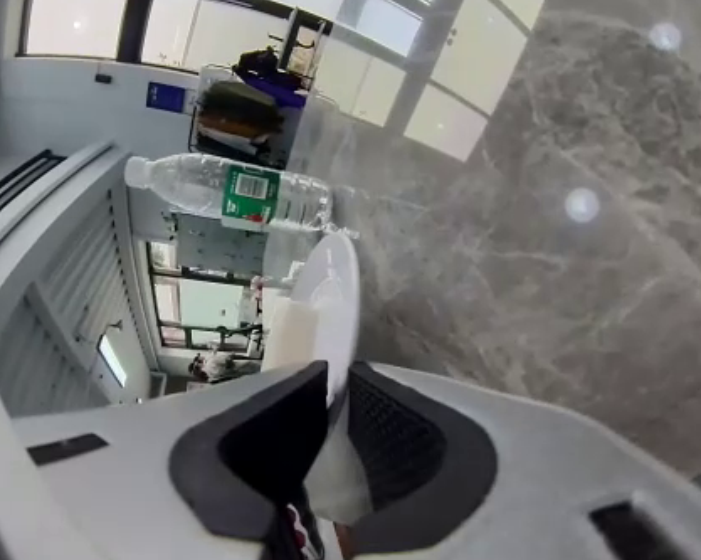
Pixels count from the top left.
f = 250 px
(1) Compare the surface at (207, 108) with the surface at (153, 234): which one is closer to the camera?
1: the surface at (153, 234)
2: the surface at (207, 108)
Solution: 2
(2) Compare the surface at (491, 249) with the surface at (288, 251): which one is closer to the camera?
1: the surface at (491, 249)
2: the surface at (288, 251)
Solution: 1
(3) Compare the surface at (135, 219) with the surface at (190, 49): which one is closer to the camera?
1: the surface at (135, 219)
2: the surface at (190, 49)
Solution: 2
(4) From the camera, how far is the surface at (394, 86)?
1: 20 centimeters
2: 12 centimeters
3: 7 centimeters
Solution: 1
